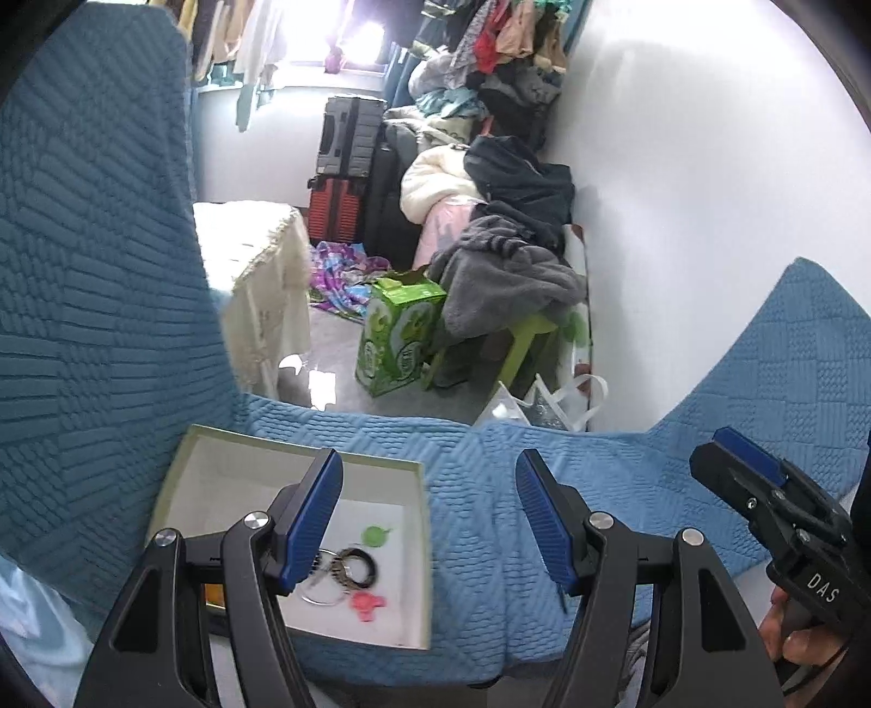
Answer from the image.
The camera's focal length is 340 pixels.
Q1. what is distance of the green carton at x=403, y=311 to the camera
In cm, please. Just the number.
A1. 86.0

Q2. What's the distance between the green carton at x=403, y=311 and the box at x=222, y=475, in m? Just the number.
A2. 0.617

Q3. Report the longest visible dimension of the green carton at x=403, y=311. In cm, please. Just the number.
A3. 39.8

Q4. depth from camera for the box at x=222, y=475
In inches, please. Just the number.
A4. 13.5

